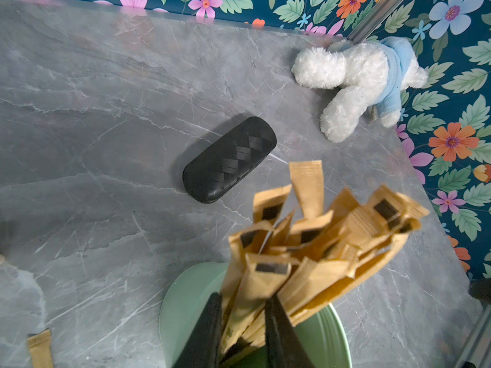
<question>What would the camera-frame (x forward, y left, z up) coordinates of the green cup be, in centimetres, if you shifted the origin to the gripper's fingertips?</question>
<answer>(4.1, -4.9, -4.1)</answer>
